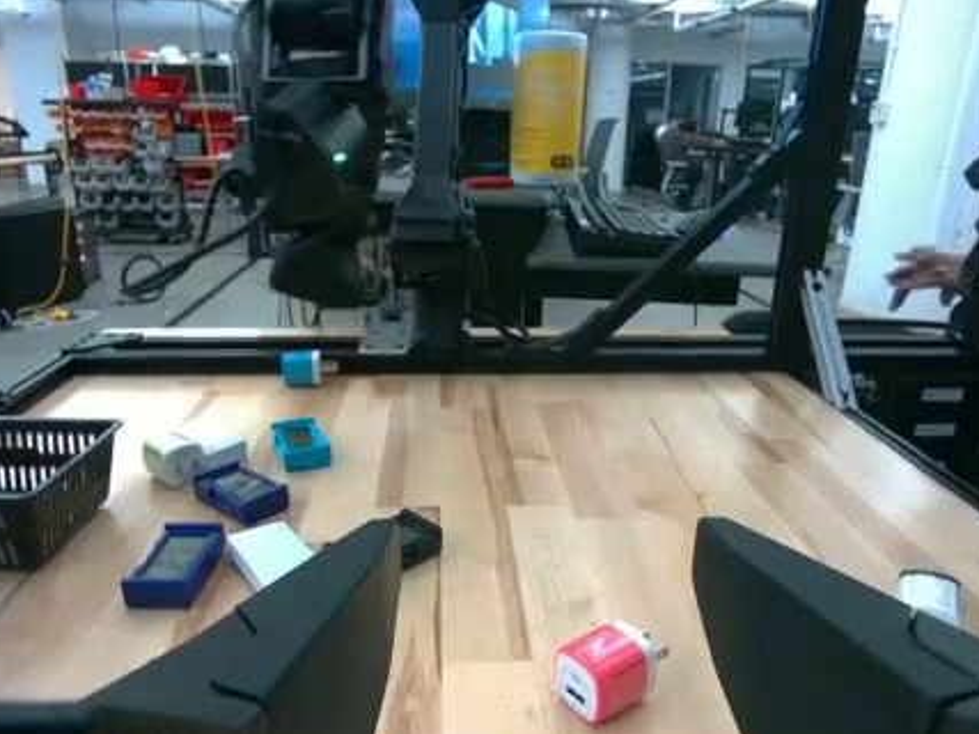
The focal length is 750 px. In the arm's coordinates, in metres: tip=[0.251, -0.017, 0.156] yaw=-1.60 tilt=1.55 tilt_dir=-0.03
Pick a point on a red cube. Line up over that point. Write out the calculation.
Red cube: at (604, 675)
Going straight down, the gripper lands: below the picture
Offset right in the picture ≈ 0.040 m
Offset up in the picture ≈ 0.150 m
Picture right, in the arm's axes = (cos(yaw), sin(yaw)) = (cos(-1.60), sin(-1.60)) = (-0.029, -1.000)
Picture up, in the arm's axes = (-sin(yaw), cos(yaw)) = (1.000, -0.029)
Move = offset right × picture right + offset up × picture up = 0.040 × (-0.029, -1.000) + 0.150 × (1.000, -0.029) = (0.149, -0.044) m
Goal = tip + move = (0.251, -0.017) + (0.149, -0.044) = (0.400, -0.061) m
Distance to move = √(0.149² + (-0.044)²) = 0.155 m
Already lined up (within 0.02 m)? 0.155 ≥ 0.02, so no
